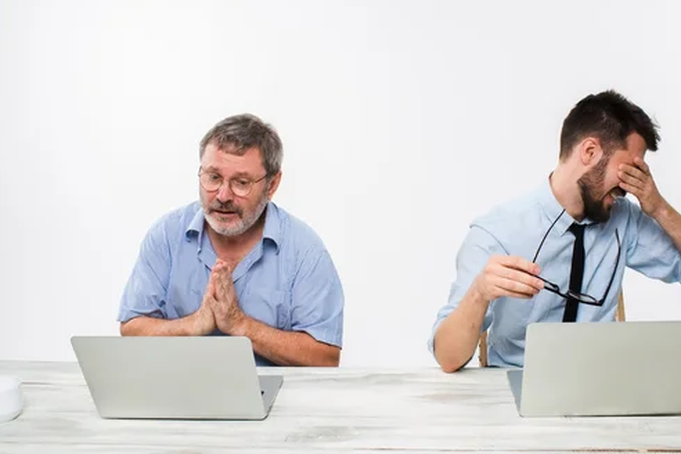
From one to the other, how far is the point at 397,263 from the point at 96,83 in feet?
4.02

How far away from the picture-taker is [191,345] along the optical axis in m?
1.41

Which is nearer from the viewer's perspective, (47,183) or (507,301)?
(507,301)

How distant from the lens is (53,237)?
2832 mm

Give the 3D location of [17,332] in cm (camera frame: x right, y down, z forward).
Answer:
(-120, 39, 293)

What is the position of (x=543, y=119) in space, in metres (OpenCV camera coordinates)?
(0.68, -0.36, 2.57)

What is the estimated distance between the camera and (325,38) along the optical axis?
8.63 feet

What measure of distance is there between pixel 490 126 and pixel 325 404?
4.38 feet

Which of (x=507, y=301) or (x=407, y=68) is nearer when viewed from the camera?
(x=507, y=301)

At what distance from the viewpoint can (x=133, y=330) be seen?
226 centimetres

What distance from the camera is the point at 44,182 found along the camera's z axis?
2.81 meters

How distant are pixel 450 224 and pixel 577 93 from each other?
2.00 feet

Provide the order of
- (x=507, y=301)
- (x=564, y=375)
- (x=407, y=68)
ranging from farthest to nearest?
(x=407, y=68) → (x=507, y=301) → (x=564, y=375)

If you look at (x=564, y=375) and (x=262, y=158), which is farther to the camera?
(x=262, y=158)

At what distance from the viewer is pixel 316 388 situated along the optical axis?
5.54 feet

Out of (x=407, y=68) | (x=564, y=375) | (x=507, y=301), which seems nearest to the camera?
(x=564, y=375)

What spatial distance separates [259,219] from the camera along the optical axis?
2.37 meters

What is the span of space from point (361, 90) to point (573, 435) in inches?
60.1

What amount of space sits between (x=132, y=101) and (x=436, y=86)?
3.47ft

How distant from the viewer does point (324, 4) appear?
8.61 feet

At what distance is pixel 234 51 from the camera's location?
2671 millimetres

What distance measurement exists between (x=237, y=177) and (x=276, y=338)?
0.51 m

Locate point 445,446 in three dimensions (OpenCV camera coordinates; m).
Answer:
(0.19, 0.39, 1.39)
